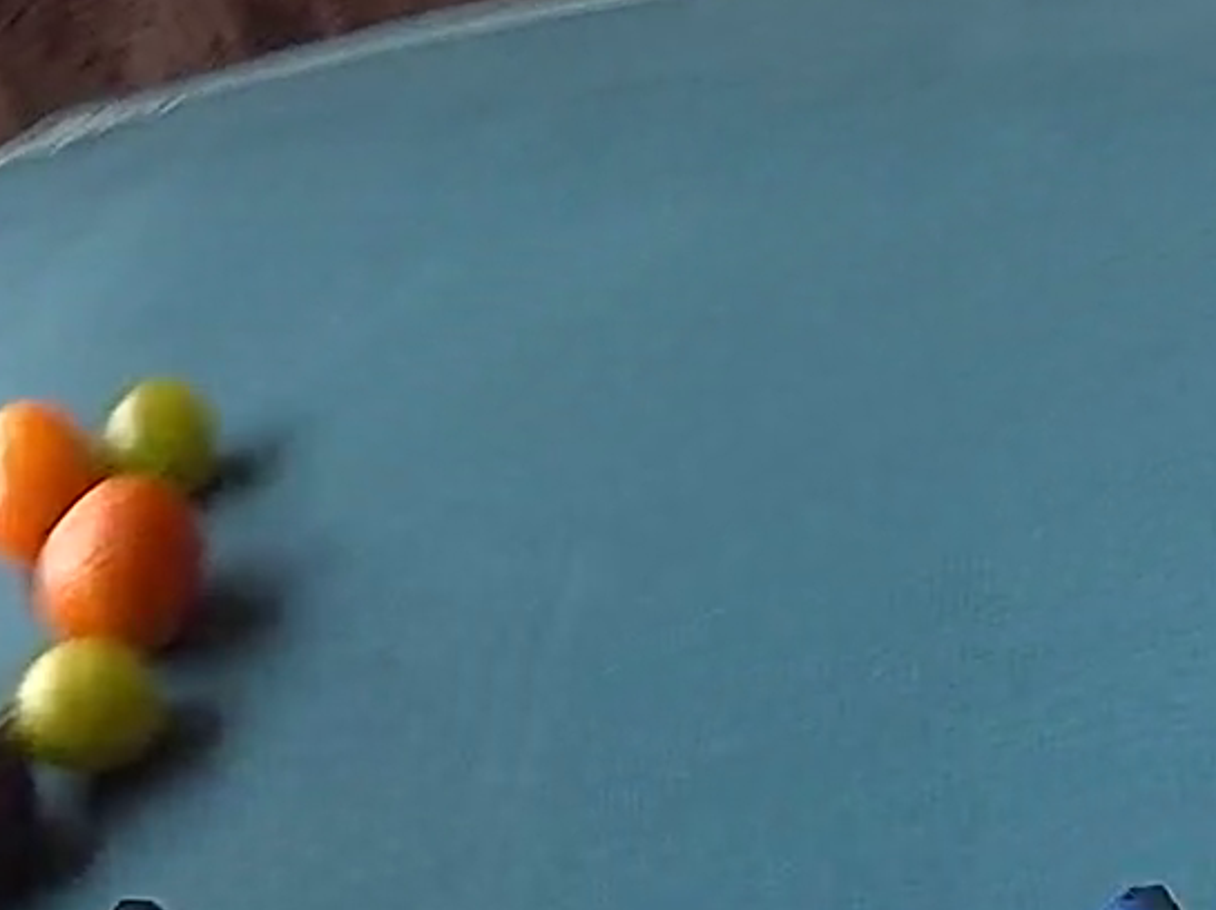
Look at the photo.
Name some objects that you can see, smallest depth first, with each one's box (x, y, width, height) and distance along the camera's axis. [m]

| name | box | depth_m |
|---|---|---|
| green fruit | [9, 638, 161, 136] | 0.252 |
| orange fruit | [33, 475, 170, 176] | 0.271 |
| green fruit | [98, 379, 121, 116] | 0.323 |

